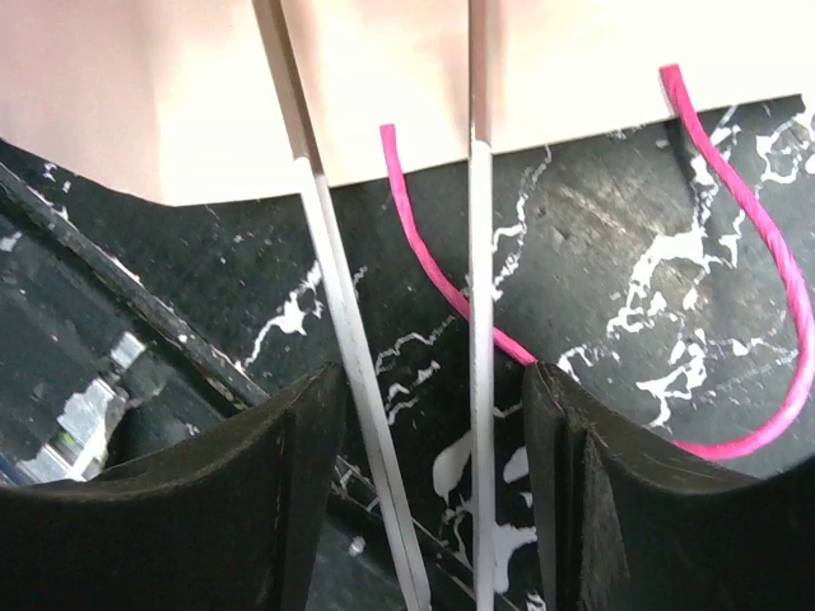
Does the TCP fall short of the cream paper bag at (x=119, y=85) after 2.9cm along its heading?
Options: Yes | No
Yes
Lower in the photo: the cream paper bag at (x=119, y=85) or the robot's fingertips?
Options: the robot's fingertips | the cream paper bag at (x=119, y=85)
the robot's fingertips
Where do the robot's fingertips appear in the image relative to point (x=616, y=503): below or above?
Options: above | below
above
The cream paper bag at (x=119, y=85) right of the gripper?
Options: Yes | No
No
